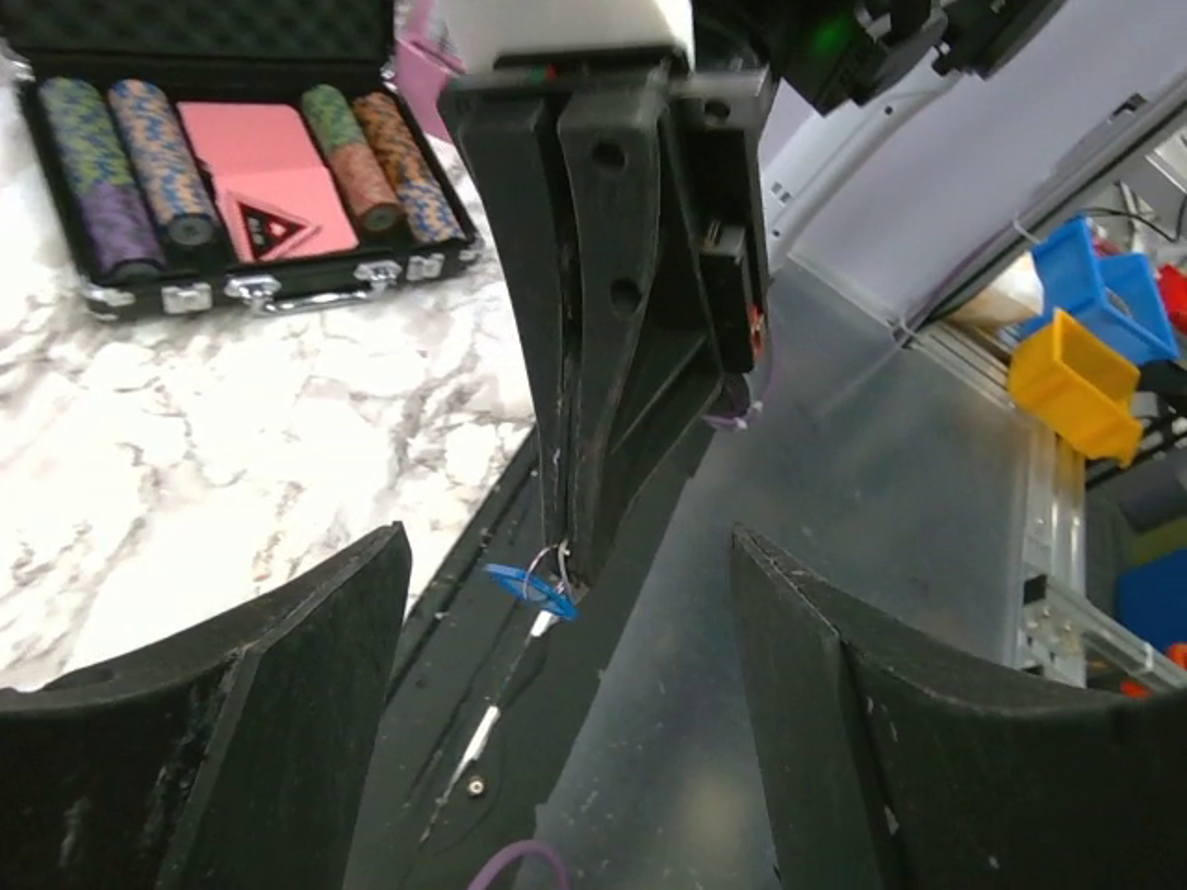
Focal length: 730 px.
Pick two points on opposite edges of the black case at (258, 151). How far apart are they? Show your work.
Physical size: about 29.0 cm
Edges: (40, 161), (427, 144)
Size in pixels = sqrt((427 - 40)^2 + (161 - 144)^2) = 387 px
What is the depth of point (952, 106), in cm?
72.4
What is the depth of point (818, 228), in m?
0.87
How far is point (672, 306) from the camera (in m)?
0.21
